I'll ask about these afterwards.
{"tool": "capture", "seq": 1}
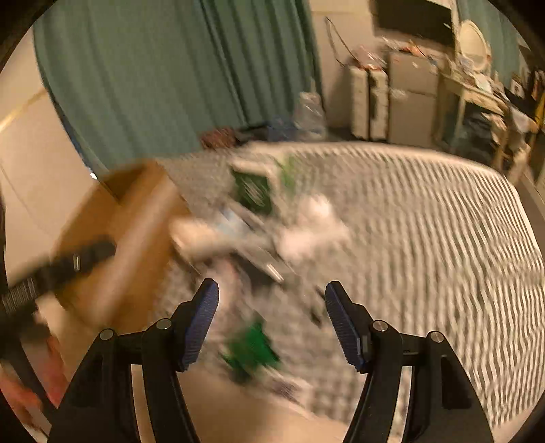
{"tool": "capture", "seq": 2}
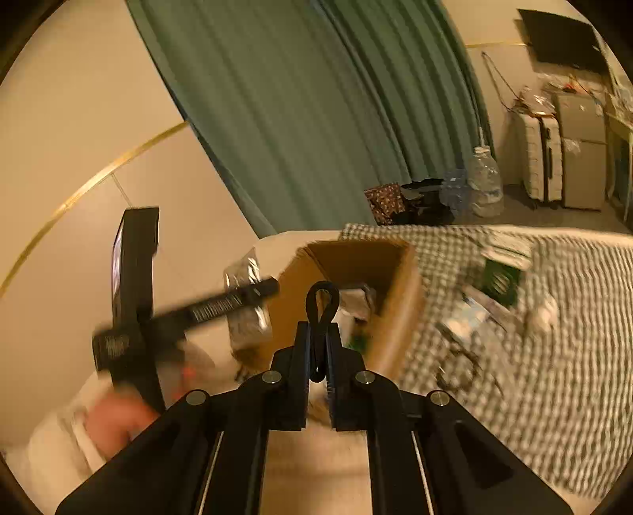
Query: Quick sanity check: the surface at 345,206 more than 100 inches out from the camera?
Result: nope
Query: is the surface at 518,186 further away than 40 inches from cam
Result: yep
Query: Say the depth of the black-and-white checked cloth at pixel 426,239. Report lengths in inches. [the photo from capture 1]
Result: 10.4
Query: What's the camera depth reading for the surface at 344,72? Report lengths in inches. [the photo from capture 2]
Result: 55.3
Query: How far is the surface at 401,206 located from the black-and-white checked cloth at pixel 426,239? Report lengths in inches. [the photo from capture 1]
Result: 2.9
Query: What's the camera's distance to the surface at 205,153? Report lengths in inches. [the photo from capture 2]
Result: 29.3
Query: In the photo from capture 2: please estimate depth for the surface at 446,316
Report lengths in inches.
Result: 14.7
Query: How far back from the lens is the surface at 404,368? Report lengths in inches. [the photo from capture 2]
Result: 13.7
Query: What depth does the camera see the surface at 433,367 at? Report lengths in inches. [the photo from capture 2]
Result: 12.8
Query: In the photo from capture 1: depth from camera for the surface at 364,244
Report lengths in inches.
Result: 11.3
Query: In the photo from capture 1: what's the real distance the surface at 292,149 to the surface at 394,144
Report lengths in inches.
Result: 56.9
